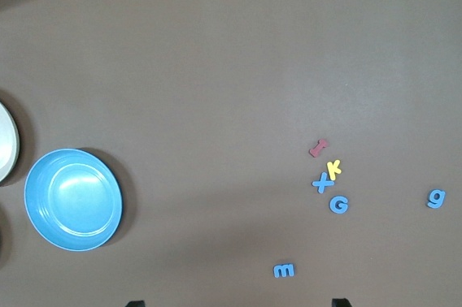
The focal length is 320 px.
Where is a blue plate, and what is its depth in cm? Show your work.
Pixel: (71, 192)
Edges: (73, 149), (73, 250)
Size in pixels = 250 - 149 = 101 px
Physical size ≈ 19.8 cm
Depth = focal length * physical size / size in pixels = 320 * 19.8 / 101 = 62.7 cm
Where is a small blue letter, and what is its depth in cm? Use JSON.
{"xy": [436, 196], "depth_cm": 54.5}
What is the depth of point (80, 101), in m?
0.591
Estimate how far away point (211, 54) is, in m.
0.552
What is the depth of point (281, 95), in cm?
54.9
